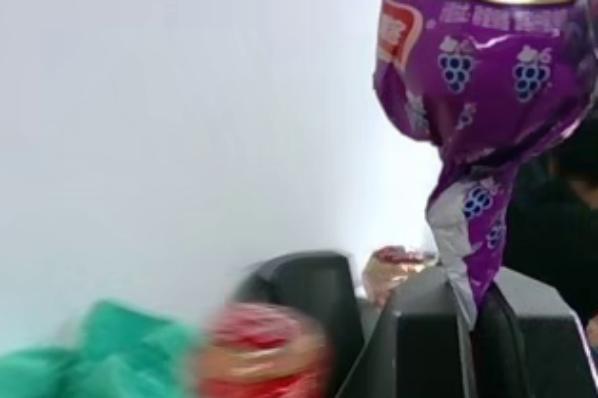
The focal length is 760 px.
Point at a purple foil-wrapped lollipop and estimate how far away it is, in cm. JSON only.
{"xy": [498, 14], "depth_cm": 8.0}
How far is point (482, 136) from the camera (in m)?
0.08
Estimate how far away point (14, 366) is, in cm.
66.0
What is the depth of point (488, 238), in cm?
8.7
